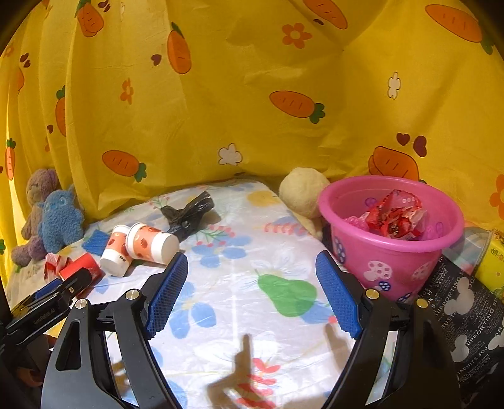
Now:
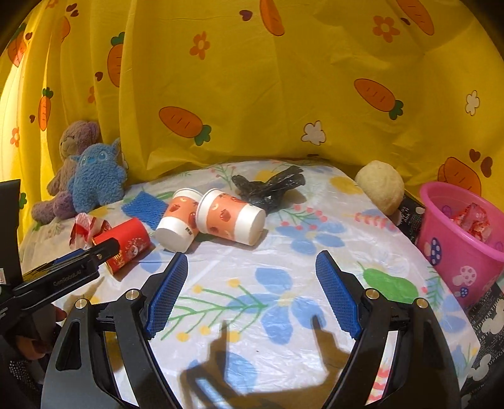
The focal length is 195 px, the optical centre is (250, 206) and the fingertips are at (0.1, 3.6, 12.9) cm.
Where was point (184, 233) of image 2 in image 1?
[119, 261]
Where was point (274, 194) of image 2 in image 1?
[189, 219]
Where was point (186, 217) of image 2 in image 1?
[119, 248]
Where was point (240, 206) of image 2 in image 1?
[154, 235]
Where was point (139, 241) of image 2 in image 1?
[91, 270]
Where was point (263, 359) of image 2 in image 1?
[167, 350]
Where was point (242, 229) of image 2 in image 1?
[155, 252]
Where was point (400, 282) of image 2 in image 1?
[296, 284]
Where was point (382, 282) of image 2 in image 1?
[276, 286]
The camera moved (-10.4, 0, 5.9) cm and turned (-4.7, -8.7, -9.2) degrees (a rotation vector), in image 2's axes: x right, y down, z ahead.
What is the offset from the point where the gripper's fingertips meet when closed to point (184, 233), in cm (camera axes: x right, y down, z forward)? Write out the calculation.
In image 1: (119, 261)
Lens distortion: too large to triangulate
Depth by eye: about 25.1 cm
Right of the camera: about -8.8 cm
Down from the camera: about 3.7 cm
Offset = (right, down, depth) - fingertips = (-8.8, 3.7, 25.1) - (0.1, 3.6, 12.9) = (-8.9, 0.1, 12.2) cm
Between the fingers? no
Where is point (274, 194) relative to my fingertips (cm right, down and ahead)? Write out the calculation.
In image 1: (189, 219)
Lens distortion: small
Without the rotation = (189, 219) rotated by (4.7, 8.7, 9.2) degrees = (220, 196)
Disparity in x = 220 - 274 = -54 px
Pixels from centre = 220 - 250 = -30 px
Depth = (focal length * move right - pixels from centre * move ahead) / disparity = (195 * (-10.4) - (-30) * 5.9) / (-54) = (-2028 - (-177)) / (-54) = -1851 / (-54) = 34.3 cm
Right of the camera = (x - centre x) * depth / focal length = (274 - 250) * 34.3 / 195 = 4.2 cm
Down from the camera = (y - centre y) * depth / focal length = (194 - 206) * 34.3 / 195 = -2.1 cm
Offset = (right, down, depth) - fingertips = (4.2, -2.1, 34.3) - (0.1, 3.6, 12.9) = (4.1, -5.7, 21.4) cm
Between the fingers? no
